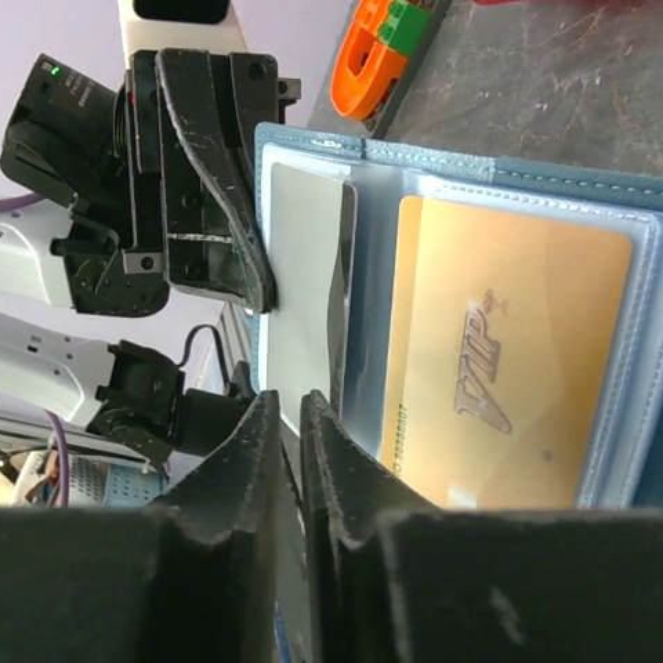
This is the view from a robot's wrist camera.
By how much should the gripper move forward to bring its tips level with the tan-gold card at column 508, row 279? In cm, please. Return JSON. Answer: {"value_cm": 0.8}
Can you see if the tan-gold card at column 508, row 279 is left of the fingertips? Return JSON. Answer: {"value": false}
